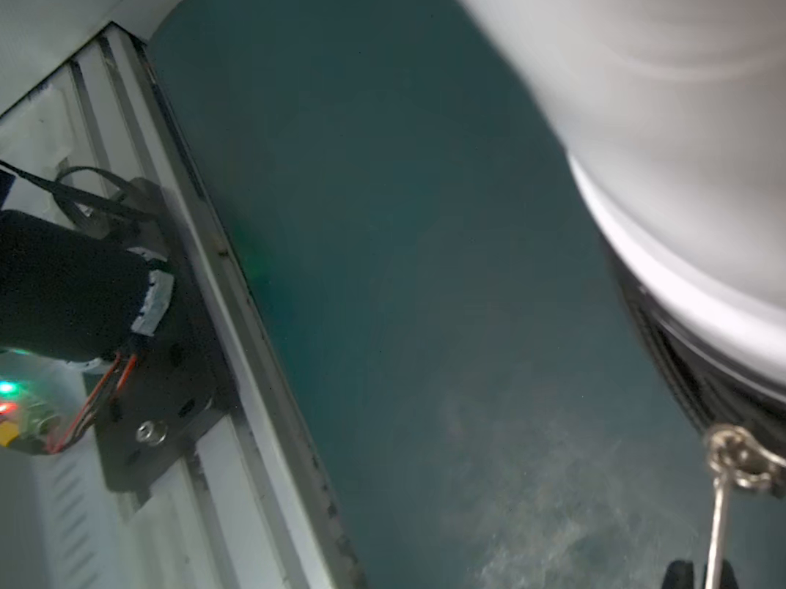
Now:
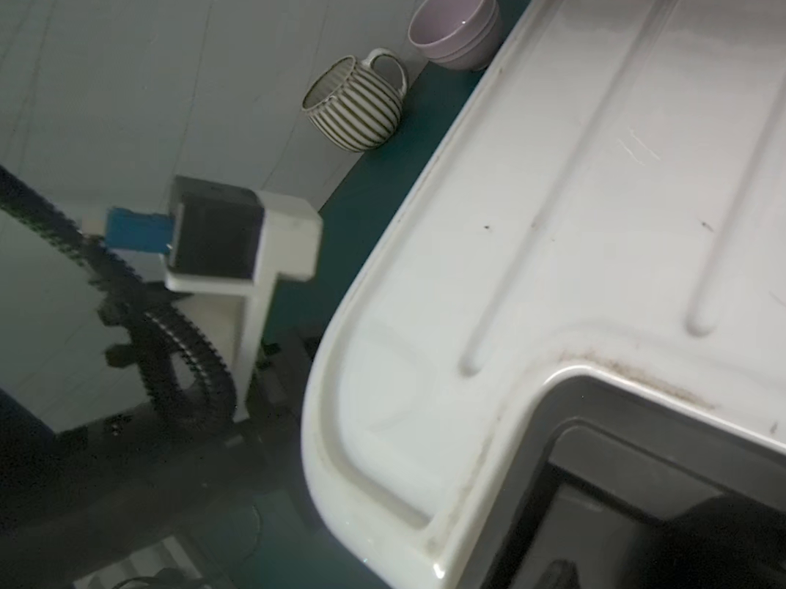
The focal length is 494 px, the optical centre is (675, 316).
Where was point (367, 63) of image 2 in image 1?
out of view
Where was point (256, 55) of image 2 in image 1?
out of view
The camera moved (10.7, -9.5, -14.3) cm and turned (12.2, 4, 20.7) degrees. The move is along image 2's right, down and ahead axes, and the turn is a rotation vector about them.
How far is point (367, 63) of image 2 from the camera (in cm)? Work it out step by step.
In image 1: out of view, so can't triangulate
Depth by eye ≈ 63.6 cm
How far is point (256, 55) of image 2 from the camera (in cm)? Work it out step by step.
In image 1: out of view, so can't triangulate
Depth by eye ≈ 57.6 cm
